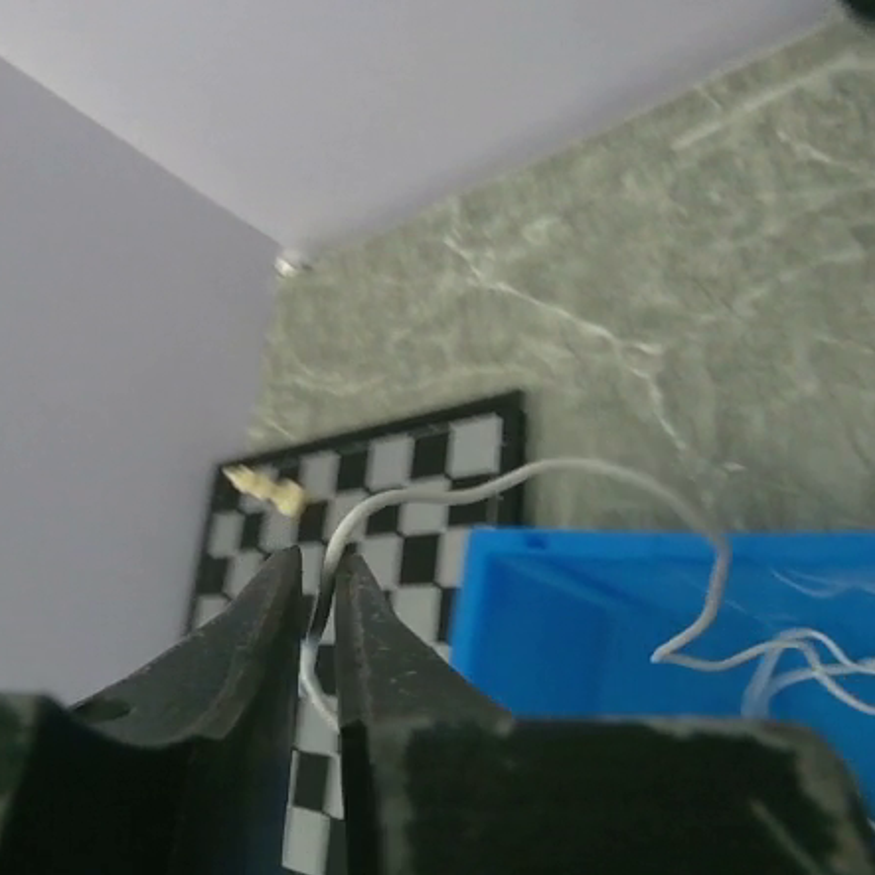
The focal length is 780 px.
whats the distance gripper tips -> the blue bin at (561, 611) Answer: My estimate: 263mm.
